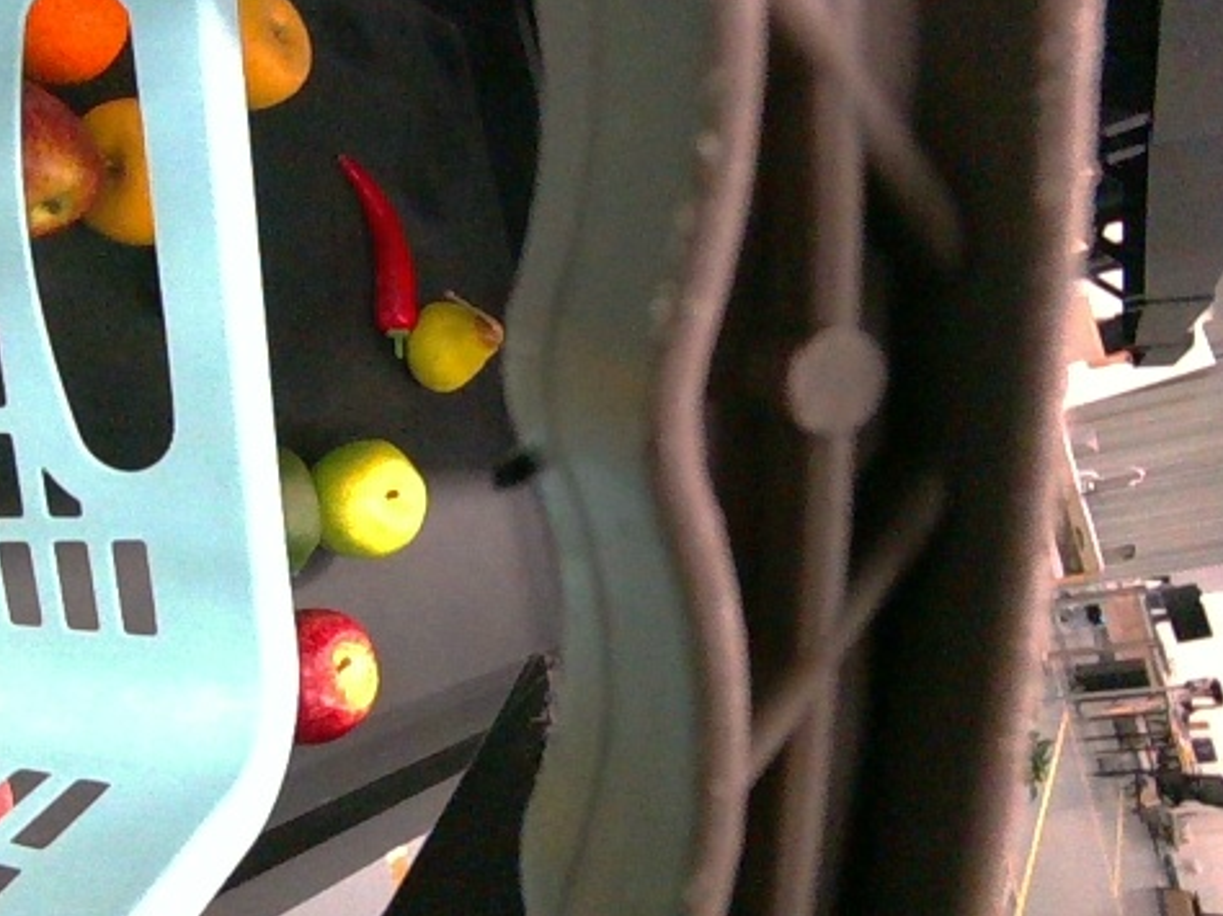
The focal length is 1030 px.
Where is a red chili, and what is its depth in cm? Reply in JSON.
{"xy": [393, 259], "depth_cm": 77.6}
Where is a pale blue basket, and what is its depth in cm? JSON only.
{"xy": [101, 651], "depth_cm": 23.9}
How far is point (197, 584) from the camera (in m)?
0.232
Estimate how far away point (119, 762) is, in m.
0.235
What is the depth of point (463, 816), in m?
0.076
